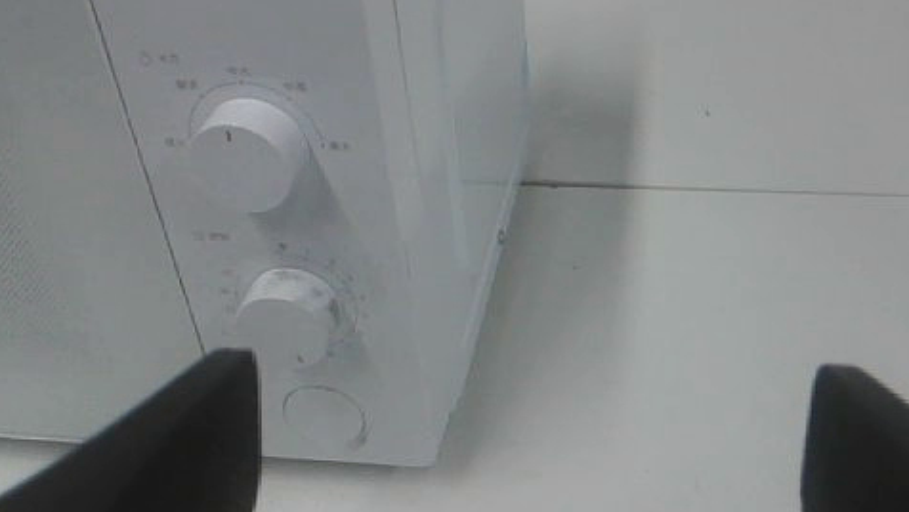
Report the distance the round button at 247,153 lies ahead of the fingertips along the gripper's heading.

around 20.2 centimetres

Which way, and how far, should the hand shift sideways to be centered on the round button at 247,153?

9.5 centimetres to the left

